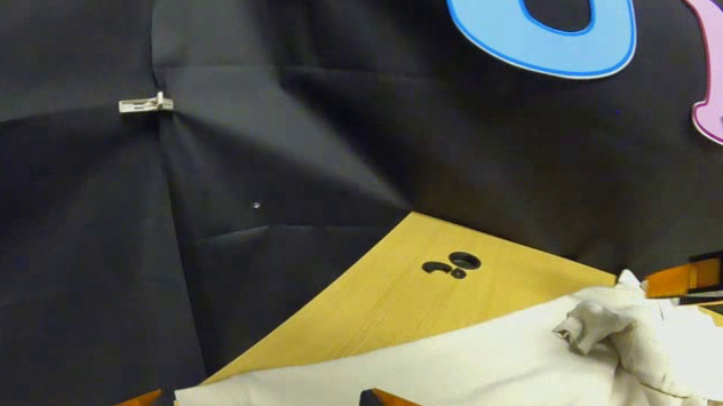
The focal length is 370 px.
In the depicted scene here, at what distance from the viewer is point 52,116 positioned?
1.212ft

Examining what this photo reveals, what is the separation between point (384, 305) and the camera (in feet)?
1.444

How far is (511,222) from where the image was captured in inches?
25.04

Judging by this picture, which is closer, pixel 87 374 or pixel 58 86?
pixel 58 86

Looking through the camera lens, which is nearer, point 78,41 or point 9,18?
point 9,18

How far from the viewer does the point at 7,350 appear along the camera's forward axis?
0.310m

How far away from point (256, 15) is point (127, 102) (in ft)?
0.975

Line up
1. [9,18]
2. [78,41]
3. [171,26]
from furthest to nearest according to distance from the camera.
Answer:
1. [171,26]
2. [78,41]
3. [9,18]

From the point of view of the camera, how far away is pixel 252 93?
2.001 ft

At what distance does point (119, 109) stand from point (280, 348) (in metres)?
0.471

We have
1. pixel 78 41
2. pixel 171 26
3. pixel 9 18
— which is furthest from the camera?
pixel 171 26

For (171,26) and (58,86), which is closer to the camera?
(58,86)

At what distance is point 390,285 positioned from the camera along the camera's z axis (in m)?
0.483

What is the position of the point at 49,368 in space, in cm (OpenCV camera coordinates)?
(-48.7, 30.4, 37.1)

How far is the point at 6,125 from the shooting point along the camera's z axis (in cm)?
30.5

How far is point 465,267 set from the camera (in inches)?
21.43

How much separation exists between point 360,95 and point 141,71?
37.6cm

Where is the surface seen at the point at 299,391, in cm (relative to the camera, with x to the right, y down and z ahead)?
(-4.8, 19.5, 29.1)

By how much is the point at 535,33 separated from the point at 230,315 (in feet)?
2.523

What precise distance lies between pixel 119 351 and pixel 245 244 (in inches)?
13.06

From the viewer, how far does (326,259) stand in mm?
707

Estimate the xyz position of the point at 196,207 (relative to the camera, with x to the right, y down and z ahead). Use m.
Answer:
(-0.288, 0.006, 0.596)
